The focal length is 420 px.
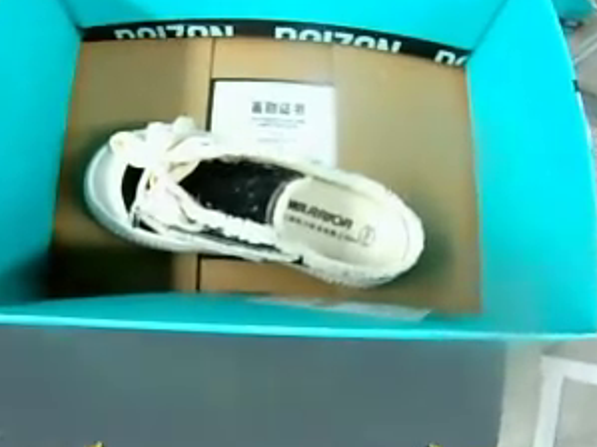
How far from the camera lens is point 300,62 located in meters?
0.38

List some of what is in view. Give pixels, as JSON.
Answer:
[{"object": "teal shoebox", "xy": [248, 304]}]

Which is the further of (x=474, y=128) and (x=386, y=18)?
(x=474, y=128)

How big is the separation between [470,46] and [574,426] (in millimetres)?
707

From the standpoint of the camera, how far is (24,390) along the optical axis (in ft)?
1.01

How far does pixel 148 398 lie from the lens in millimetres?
317

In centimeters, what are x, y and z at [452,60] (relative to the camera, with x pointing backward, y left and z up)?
(-38.1, -15.2, 16.8)

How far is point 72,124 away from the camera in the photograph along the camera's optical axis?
35.1cm

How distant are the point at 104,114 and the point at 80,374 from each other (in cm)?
23.7

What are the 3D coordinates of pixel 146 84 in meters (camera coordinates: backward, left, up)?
(-0.364, 0.137, 0.135)

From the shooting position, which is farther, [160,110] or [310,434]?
[160,110]

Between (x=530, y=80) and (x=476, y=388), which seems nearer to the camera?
(x=530, y=80)

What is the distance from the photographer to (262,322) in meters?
0.20

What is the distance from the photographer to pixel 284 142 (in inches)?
14.35

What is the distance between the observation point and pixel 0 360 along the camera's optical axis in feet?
1.02

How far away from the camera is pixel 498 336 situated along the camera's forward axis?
195mm

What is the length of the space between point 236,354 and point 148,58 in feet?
0.94

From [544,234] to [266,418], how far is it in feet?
0.86
